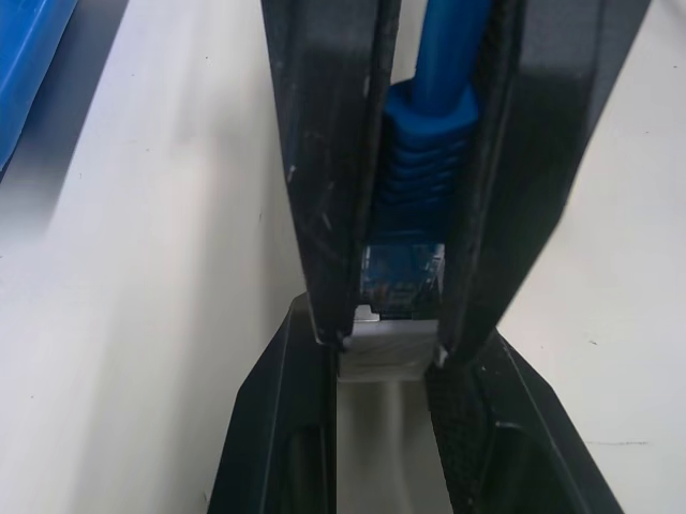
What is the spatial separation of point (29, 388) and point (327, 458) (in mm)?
83

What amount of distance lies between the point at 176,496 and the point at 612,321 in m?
0.112

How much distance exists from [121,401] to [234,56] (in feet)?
0.402

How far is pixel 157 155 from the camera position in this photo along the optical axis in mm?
132

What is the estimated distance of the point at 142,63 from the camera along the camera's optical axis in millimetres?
151

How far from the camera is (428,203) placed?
0.203 feet

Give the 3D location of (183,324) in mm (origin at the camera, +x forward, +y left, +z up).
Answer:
(107, 41, -17)

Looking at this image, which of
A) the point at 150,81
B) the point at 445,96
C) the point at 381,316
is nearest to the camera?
the point at 445,96

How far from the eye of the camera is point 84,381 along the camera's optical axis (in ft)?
0.333

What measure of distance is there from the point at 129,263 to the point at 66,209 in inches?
1.15

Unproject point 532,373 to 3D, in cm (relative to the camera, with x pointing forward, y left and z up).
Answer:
(6.8, -3.1, -1.9)

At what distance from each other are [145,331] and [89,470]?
0.107 ft

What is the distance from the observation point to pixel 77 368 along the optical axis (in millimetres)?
103

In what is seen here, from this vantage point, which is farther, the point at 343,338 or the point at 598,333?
the point at 598,333

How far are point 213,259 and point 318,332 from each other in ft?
0.204

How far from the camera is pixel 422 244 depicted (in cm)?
6.8

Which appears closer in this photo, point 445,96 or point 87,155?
point 445,96

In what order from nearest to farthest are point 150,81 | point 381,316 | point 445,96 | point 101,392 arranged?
point 445,96 < point 381,316 < point 101,392 < point 150,81

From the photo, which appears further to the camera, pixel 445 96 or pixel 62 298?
pixel 62 298

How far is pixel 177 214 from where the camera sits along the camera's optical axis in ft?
0.400

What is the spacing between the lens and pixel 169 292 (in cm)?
11.1

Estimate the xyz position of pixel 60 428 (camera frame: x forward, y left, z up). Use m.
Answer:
(0.097, 0.066, -0.040)

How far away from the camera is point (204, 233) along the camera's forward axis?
0.119 metres
